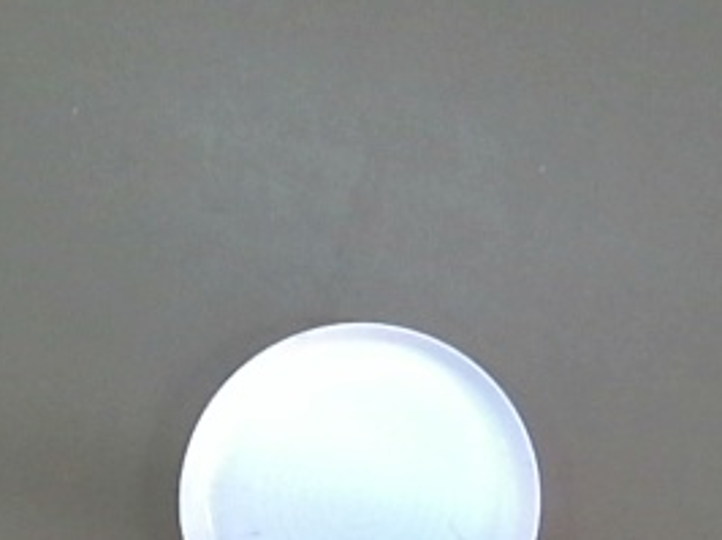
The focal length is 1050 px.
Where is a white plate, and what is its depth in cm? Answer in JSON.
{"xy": [359, 468], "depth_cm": 55.0}
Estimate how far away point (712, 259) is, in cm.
54.9
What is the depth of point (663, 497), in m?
0.561
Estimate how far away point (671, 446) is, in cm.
55.8
